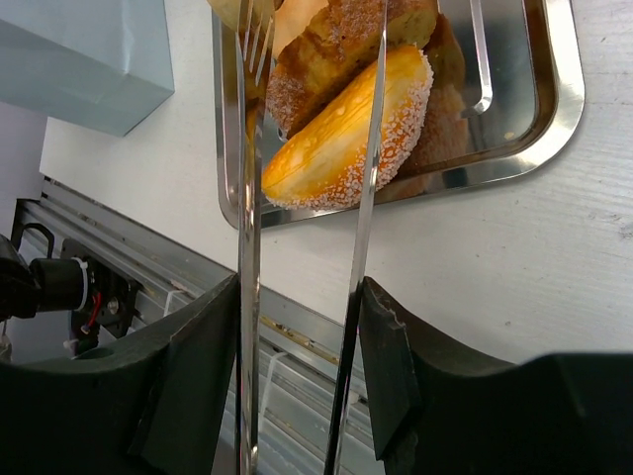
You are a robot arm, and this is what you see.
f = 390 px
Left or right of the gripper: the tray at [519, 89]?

right

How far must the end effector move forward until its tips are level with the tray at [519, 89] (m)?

The tray at [519, 89] is 0.108 m ahead.

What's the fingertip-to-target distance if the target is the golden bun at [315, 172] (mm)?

approx 78 mm

